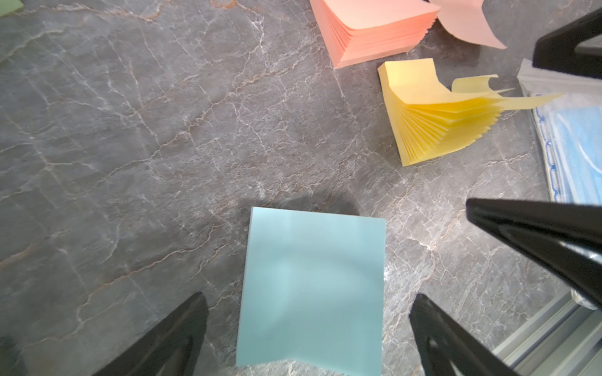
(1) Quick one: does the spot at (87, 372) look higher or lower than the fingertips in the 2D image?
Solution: lower
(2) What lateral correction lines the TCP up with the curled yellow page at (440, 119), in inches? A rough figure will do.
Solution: right by 3
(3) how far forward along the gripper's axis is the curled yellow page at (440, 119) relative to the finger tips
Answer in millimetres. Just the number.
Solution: 77
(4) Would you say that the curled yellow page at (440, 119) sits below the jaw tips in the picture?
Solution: no
